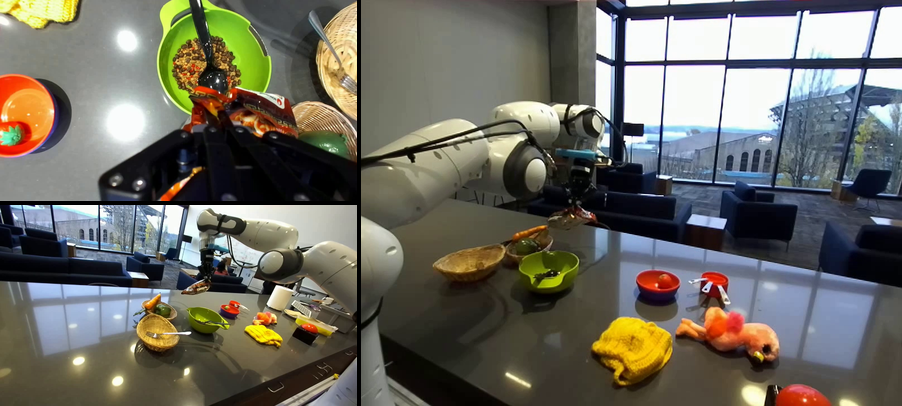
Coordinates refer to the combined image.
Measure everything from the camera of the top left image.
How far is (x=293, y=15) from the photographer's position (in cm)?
44.4

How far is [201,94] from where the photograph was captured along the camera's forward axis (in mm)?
168

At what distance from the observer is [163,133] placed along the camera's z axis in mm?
406

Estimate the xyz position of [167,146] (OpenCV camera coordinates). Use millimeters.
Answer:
(-6, 24, 108)

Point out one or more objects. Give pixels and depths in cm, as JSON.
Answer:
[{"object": "green bowl", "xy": [247, 35], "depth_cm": 35.9}, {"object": "small basket", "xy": [315, 114], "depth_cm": 39.2}, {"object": "black spoon", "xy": [205, 41], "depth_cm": 34.8}]

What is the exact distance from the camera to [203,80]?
38.4 cm

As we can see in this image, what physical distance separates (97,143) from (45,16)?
10.34 inches

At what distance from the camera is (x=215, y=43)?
0.402m

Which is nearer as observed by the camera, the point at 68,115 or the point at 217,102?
the point at 217,102

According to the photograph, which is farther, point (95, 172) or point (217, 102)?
point (95, 172)

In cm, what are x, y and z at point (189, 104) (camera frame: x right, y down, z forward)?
(1.9, 0.7, 39.1)

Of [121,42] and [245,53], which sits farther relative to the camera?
[121,42]

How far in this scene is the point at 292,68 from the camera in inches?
17.00

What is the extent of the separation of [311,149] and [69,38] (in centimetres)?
45.0

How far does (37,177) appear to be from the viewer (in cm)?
38.6

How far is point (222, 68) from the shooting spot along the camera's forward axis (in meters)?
0.404

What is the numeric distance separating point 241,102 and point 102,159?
32.6 cm
